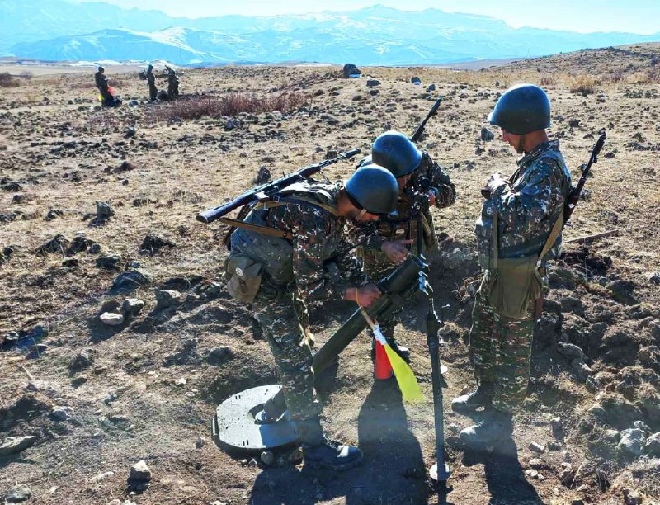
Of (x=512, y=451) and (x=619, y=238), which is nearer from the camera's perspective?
(x=512, y=451)

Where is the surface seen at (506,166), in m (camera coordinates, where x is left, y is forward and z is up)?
(-2.92, 9.01, 1.42)

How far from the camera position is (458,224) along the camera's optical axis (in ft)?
21.4

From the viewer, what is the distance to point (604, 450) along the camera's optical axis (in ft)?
11.6

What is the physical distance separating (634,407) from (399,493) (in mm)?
1812

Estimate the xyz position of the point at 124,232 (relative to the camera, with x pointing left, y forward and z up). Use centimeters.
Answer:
(268, 714, 26)

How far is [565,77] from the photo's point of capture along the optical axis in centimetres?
2695

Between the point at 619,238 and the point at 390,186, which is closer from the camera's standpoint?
the point at 390,186

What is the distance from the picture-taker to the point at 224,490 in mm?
3498

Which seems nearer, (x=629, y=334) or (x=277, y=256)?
(x=277, y=256)

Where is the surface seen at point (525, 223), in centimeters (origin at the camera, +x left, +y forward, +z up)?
(-110, 307, 17)

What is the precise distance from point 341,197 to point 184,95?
891 inches

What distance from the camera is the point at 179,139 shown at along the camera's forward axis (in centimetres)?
1332

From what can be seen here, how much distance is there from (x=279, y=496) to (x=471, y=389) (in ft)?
5.68

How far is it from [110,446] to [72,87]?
34903 mm

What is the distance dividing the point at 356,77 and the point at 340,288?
23.4m

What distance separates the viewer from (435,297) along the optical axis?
550 centimetres

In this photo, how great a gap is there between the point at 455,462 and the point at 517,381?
689mm

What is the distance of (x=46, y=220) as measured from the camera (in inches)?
307

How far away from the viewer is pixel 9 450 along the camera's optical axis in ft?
12.4

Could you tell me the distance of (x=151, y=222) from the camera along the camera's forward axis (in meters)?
7.41

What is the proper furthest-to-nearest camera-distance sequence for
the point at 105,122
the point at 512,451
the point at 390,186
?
the point at 105,122 > the point at 512,451 > the point at 390,186

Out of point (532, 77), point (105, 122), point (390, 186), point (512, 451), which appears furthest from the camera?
point (532, 77)
